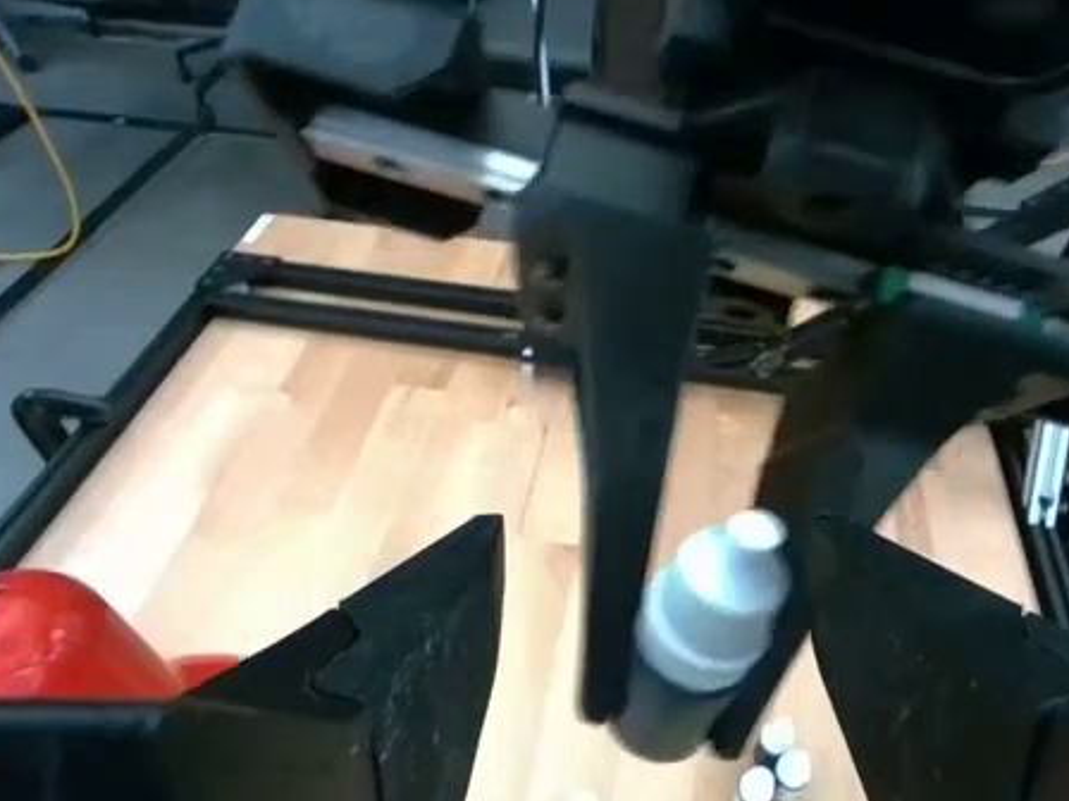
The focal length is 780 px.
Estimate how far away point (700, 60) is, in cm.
11.9
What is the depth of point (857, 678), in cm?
8.8
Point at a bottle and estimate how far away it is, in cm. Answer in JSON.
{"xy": [717, 592], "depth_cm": 9.9}
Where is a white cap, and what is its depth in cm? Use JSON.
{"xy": [755, 787], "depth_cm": 42.1}
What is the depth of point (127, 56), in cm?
309.9
